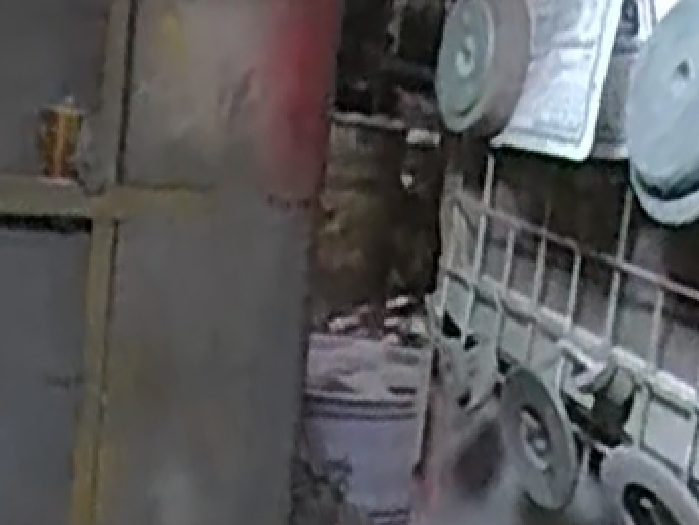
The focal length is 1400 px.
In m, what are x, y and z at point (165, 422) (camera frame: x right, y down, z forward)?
(-0.196, 0.170, 1.489)

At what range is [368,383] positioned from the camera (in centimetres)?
254.6

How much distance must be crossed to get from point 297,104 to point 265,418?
36.2 cm

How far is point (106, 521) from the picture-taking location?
153.0cm

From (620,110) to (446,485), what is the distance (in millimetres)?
466

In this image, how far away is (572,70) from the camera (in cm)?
83.7

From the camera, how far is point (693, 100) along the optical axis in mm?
719

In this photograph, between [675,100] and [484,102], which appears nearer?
[675,100]

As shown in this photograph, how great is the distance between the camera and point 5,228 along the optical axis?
1528 mm

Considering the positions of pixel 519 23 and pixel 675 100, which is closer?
pixel 675 100

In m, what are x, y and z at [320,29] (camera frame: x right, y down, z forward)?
(-0.033, -0.260, 1.568)

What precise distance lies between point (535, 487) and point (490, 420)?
0.108 meters

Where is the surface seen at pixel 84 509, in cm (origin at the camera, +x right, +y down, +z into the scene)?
(-28.9, 26.9, 152.1)

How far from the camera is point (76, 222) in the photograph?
61.65 inches

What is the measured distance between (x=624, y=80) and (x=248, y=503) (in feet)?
3.097

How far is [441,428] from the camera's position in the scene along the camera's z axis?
1138 millimetres

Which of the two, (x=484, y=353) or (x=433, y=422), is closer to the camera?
(x=484, y=353)

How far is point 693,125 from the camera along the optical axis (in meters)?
0.714

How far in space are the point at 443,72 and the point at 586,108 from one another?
275 mm

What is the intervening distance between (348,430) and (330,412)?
133 mm

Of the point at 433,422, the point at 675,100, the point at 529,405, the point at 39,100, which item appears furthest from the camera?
the point at 39,100

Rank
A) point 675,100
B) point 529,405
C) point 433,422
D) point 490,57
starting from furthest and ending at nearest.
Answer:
point 433,422 > point 490,57 > point 529,405 > point 675,100

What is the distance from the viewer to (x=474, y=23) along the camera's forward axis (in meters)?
1.035
